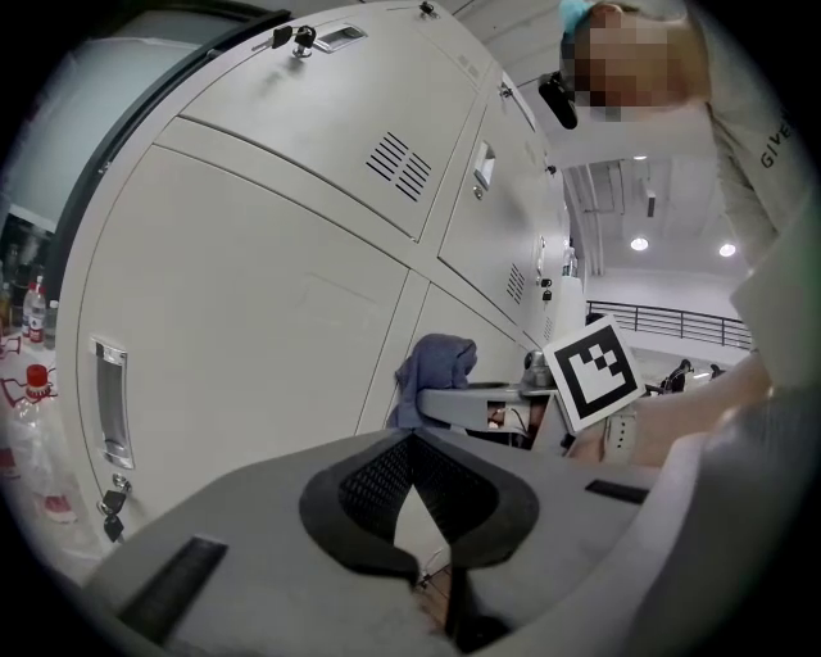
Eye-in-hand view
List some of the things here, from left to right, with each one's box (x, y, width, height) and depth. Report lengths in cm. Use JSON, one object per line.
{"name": "blue cloth", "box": [387, 334, 90, 95], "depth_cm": 18.4}
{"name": "white metal locker", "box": [440, 95, 106, 232], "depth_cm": 28.1}
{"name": "white metal locker", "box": [521, 173, 43, 173], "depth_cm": 46.0}

